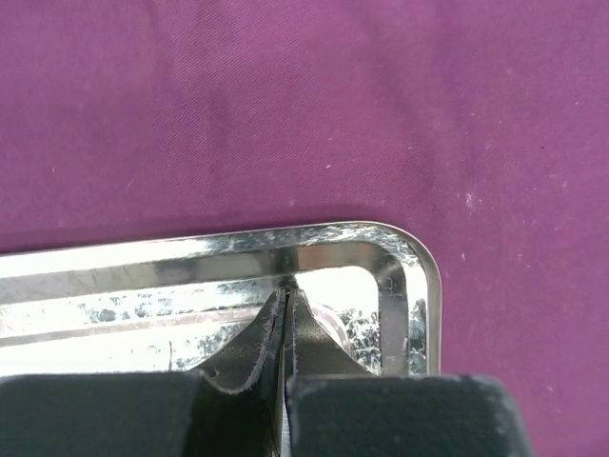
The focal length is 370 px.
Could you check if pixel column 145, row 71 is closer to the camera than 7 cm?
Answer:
no
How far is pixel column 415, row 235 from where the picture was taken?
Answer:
About 15.0 cm.
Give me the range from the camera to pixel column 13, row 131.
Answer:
Approximately 12.2 cm.
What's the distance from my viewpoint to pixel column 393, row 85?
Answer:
13.4 cm, roughly.
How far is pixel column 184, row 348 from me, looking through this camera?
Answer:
14.8 cm.
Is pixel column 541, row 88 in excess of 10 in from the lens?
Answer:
no
